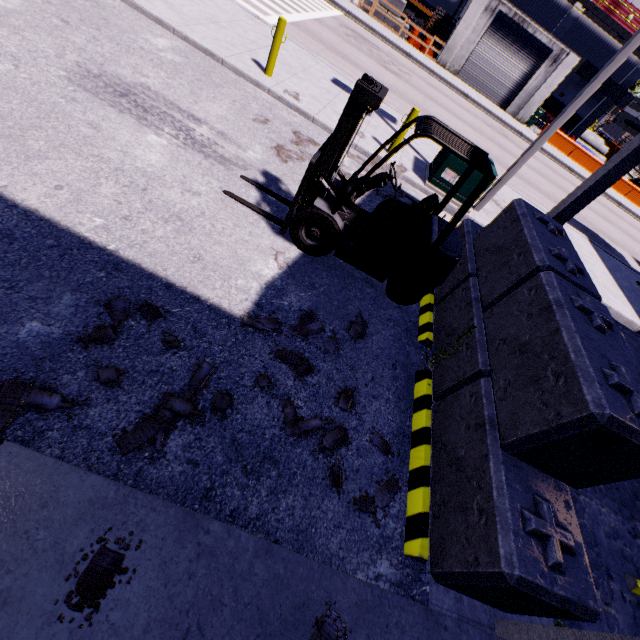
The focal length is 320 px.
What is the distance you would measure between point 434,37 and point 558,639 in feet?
110

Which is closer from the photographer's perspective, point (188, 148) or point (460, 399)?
point (460, 399)

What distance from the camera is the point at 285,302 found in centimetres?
423

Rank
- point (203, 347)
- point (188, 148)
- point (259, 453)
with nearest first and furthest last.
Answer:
1. point (259, 453)
2. point (203, 347)
3. point (188, 148)

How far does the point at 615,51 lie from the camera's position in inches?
1113

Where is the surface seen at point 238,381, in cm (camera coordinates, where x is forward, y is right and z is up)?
(332, -85, -64)

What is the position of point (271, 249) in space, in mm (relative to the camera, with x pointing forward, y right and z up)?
(4715, -715, 1039)

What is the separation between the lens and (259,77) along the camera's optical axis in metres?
7.96

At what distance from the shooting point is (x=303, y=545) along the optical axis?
8.96 feet

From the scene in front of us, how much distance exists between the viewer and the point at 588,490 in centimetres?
580

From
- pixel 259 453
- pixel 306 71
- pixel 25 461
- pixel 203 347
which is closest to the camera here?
pixel 25 461

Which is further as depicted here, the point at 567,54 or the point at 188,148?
the point at 567,54

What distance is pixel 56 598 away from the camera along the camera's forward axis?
183cm

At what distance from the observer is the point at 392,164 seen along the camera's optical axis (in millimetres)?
4418

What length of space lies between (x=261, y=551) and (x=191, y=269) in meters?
3.00

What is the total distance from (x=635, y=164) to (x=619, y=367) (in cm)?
399

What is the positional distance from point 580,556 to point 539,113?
34.7m

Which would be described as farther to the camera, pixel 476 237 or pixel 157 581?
pixel 476 237

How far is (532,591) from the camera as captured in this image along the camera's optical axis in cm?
248

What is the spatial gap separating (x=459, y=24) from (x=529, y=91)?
7561 millimetres

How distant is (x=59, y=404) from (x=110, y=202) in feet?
8.47

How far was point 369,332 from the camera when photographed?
181 inches

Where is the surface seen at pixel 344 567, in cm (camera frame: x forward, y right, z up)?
(277, 21, -214)
